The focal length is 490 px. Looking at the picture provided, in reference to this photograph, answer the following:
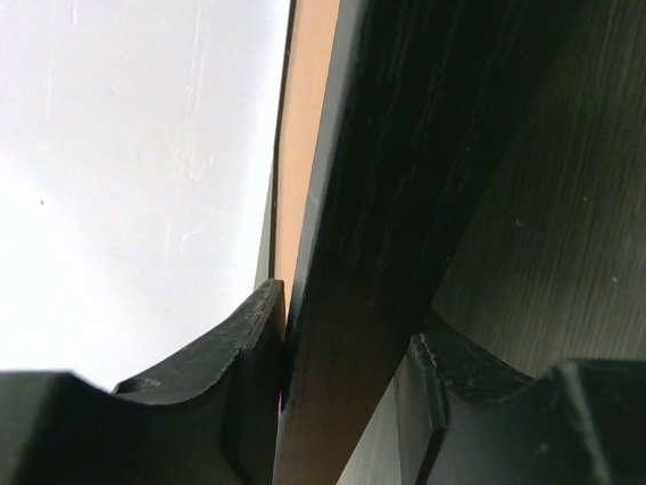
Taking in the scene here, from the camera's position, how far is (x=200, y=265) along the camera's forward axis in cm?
61.5

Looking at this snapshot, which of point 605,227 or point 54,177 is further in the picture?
point 54,177

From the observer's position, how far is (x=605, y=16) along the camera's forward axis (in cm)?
17.6

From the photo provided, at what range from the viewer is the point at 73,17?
498 mm

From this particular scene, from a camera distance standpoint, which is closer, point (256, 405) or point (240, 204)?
point (256, 405)

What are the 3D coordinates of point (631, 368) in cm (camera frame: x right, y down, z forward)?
(2.2, 0.9, 3.3)

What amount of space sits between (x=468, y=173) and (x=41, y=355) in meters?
0.626

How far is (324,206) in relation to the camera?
0.083 meters

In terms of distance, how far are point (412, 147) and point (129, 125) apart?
53.1 centimetres

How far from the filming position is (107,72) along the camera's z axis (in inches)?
20.55

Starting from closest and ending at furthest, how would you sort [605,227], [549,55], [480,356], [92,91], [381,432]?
[549,55] → [480,356] → [605,227] → [381,432] → [92,91]

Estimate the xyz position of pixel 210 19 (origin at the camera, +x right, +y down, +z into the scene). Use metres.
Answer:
(-0.123, -0.245, 0.541)

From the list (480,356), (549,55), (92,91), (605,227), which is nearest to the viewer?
(549,55)

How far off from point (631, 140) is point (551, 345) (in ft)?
0.272

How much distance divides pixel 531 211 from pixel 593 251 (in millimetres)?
34

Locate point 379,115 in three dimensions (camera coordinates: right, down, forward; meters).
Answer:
(0.008, -0.019, 0.072)

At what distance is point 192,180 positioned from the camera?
58.3 cm

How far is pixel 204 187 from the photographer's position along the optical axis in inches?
23.21

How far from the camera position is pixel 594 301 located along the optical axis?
0.175 metres

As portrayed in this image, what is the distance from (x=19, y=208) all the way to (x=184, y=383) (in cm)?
54.8

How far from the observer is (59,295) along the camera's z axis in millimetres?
568

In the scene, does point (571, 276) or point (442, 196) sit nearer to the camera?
point (442, 196)

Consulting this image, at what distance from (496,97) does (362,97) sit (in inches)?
0.78
